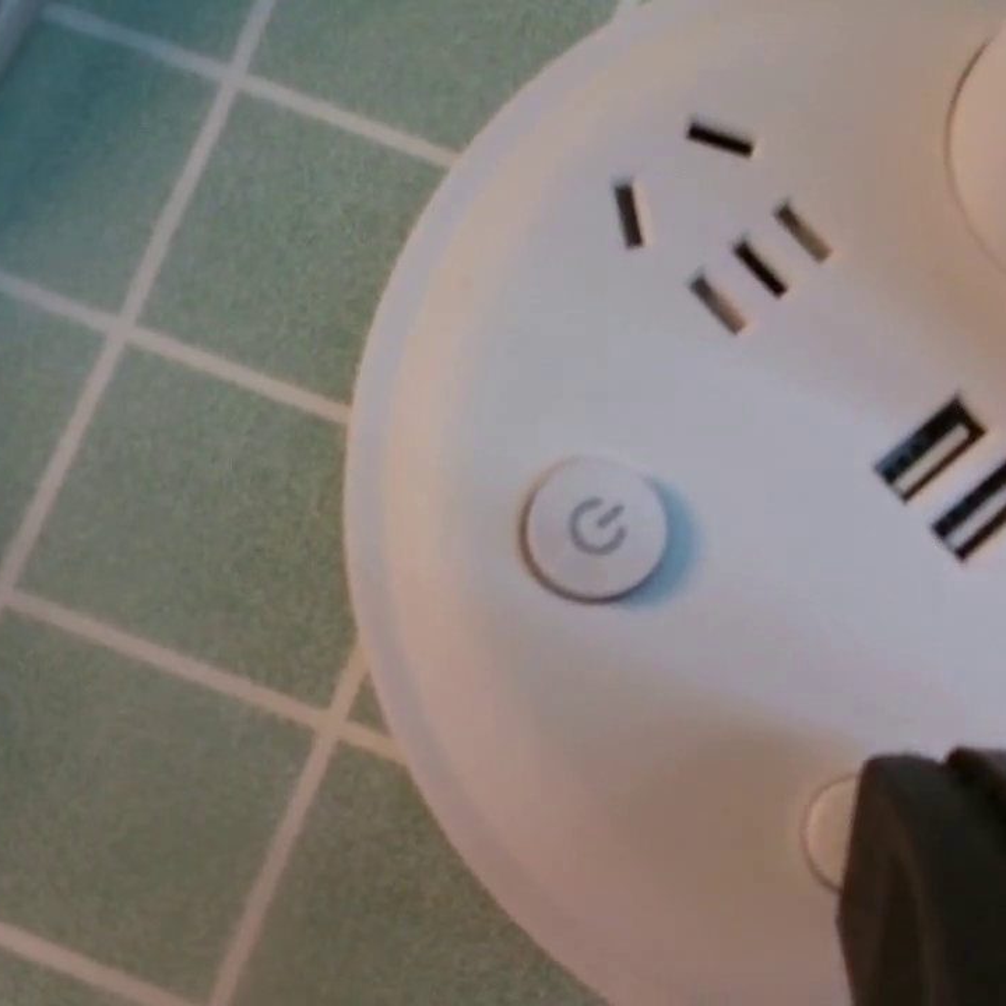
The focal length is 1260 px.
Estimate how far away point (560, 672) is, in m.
0.13
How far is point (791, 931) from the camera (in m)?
0.13
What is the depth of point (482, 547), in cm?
13.4
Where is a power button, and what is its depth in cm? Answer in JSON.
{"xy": [597, 519], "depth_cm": 13.3}
